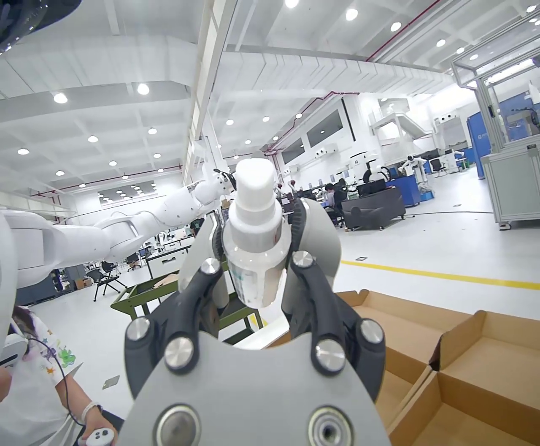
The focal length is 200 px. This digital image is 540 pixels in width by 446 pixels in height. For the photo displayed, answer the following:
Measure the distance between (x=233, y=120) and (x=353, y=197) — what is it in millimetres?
3910

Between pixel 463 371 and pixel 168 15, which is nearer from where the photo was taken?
pixel 463 371

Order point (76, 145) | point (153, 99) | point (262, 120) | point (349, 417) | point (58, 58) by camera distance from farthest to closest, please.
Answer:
point (262, 120) > point (76, 145) > point (153, 99) > point (58, 58) > point (349, 417)

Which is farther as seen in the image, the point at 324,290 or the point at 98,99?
the point at 98,99

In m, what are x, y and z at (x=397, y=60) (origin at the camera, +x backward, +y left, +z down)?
(-4.473, -3.188, -3.646)

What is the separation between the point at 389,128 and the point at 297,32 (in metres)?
3.910

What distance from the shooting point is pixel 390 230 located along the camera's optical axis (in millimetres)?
3091

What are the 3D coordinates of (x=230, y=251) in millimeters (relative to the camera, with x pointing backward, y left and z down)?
(-104, 18, 19)

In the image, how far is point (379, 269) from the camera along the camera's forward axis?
204.7 cm

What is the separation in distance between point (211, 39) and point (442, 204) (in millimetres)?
4519

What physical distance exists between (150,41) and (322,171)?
5.228 metres

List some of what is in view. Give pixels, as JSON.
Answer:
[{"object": "bottle", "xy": [253, 252]}]

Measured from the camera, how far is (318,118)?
6.510 meters

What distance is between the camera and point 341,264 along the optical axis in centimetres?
247.2

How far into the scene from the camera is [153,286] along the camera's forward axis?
4.152 feet

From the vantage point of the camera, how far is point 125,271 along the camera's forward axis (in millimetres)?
4962

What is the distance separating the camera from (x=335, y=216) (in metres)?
4.519

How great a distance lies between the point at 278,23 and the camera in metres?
3.099
